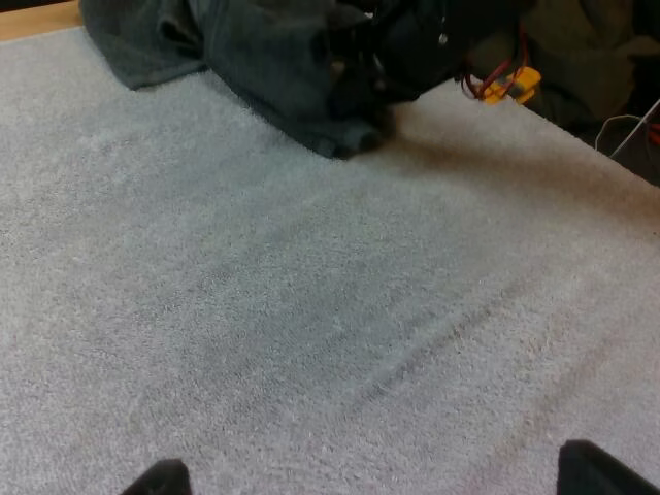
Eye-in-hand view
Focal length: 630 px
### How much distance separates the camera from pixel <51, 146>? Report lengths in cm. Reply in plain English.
The camera is separated from pixel <51, 146> by 47.0 cm.

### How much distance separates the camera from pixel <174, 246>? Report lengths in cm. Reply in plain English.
From the lens, pixel <174, 246> is about 42.3 cm away.

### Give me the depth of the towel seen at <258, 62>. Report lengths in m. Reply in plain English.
The towel seen at <258, 62> appears at a camera distance of 0.529 m.

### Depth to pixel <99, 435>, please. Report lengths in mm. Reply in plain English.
The z-distance from the camera to pixel <99, 435> is 323 mm.

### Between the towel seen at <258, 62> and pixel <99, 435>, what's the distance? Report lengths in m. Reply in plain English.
The distance separating the towel seen at <258, 62> and pixel <99, 435> is roughly 0.332 m.

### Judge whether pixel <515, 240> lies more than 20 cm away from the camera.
Yes

